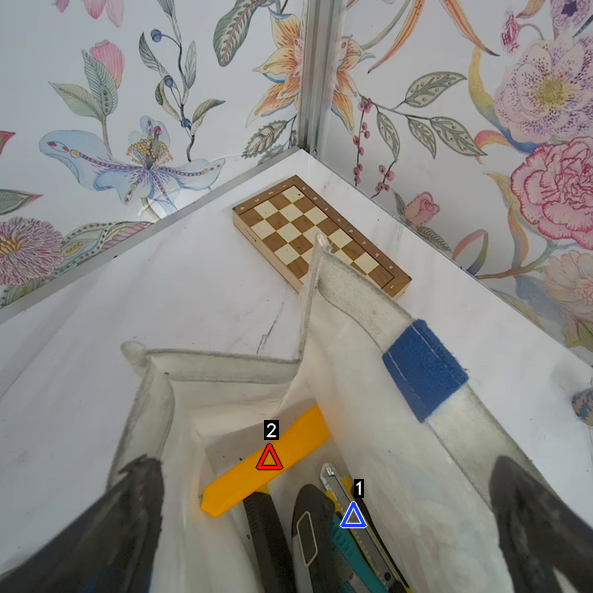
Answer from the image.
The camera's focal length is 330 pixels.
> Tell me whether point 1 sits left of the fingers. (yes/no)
No
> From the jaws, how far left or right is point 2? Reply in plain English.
Just about 5.2 cm to the left.
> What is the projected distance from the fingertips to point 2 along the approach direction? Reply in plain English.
Point 2: 13.6 cm.
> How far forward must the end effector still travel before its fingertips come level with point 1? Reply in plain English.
Still 12.8 cm.
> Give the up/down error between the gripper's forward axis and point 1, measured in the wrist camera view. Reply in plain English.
23.3 cm down in the wrist view.
